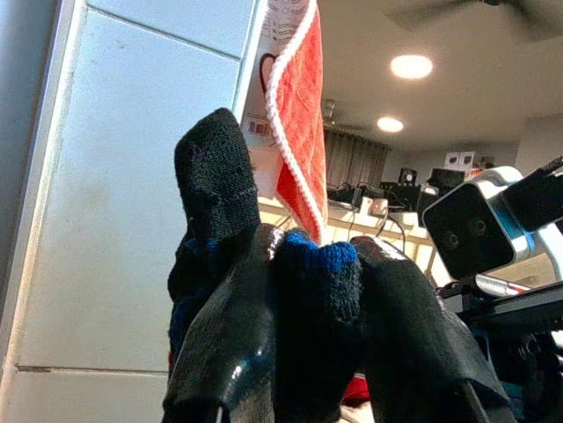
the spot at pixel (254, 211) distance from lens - 10.8 cm
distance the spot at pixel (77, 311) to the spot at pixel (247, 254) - 27.8 cm
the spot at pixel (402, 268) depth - 7.3 cm
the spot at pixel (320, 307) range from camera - 6.9 cm
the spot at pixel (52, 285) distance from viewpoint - 28.8 cm
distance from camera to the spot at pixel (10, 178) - 26.4 cm
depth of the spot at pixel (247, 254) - 8.4 cm
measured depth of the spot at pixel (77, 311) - 29.7 cm
